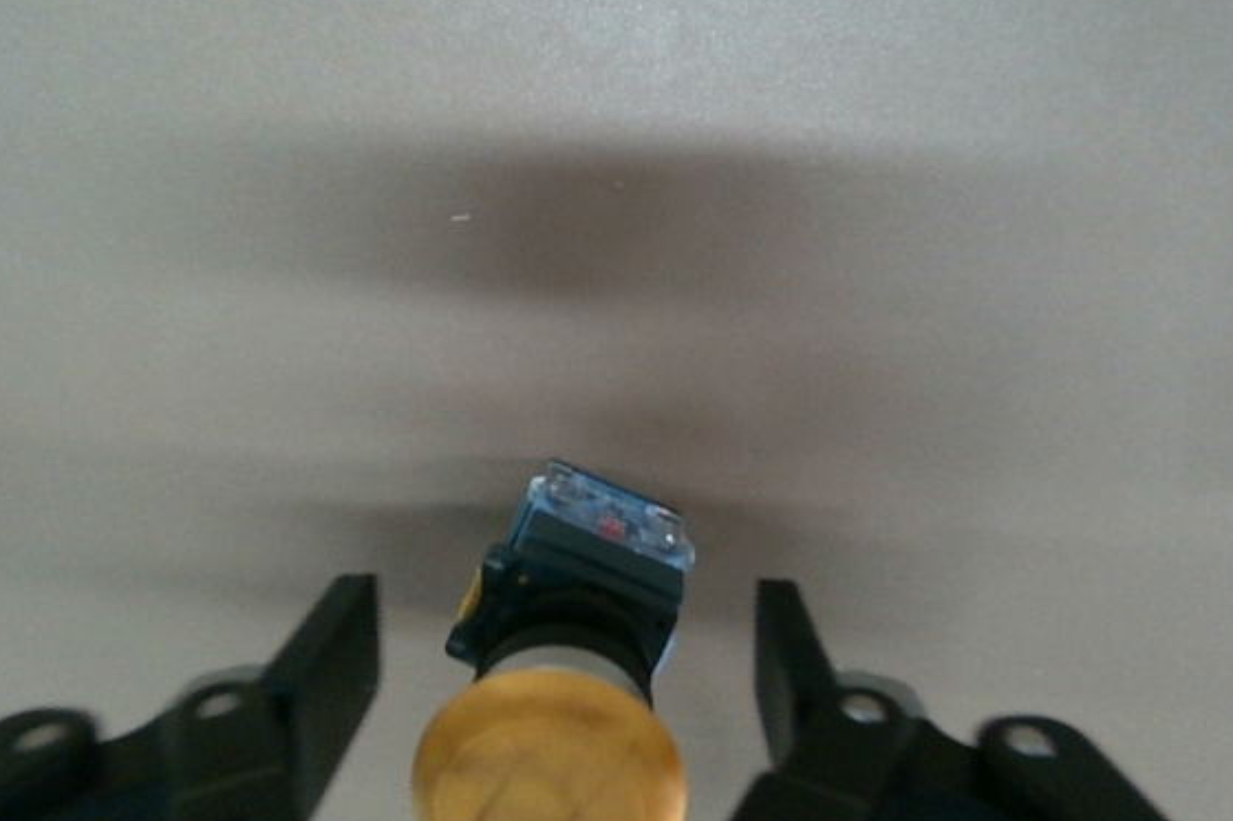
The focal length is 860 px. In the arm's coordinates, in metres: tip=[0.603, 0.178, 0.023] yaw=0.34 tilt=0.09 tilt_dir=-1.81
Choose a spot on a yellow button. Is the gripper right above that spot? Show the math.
Yellow button: pixel (556, 702)
Going straight down, the gripper lands at: (586, 549)
Error right in the picture ≈ 0.003 m
Error up in the picture ≈ 0.018 m, after correcting for the viewing angle (in raw pixels, the point is below the landing spot)
Picture right, in the arm's axes = (cos(yaw), sin(yaw)) = (cos(0.34), sin(0.34)) = (0.943, 0.333)
Picture up, in the arm's axes = (-sin(yaw), cos(yaw)) = (-0.333, 0.943)
Move = error right × picture right + error up × picture up = 0.003 × (0.943, 0.333) + 0.018 × (-0.333, 0.943) = (-0.003, 0.018) m
Goal = tip + move = (0.603, 0.178) + (-0.003, 0.018) = (0.600, 0.196) m
Distance to move = √((-0.003)² + 0.018²) = 0.018 m
Lined up (within 0.02 m)? 0.018 < 0.02, so yes
